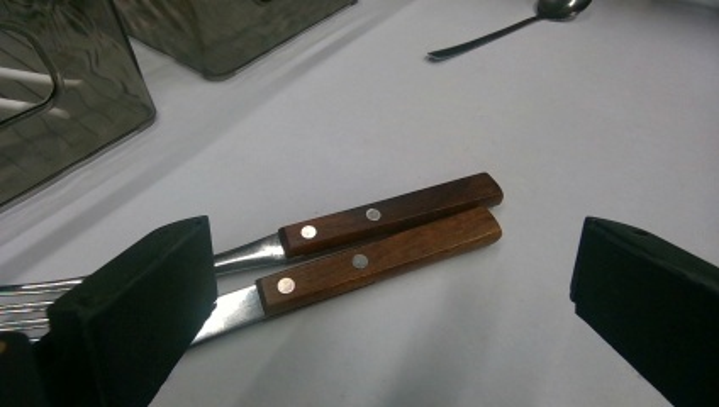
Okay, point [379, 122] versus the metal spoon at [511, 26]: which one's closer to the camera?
It looks like point [379, 122] is nearer.
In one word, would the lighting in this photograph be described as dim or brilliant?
Dim
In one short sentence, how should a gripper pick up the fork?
It should grasp the fork firmly by its wooden handle, away from the tines.
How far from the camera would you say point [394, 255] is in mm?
About 140 millimetres.
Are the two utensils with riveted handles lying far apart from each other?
No, they are side by side.
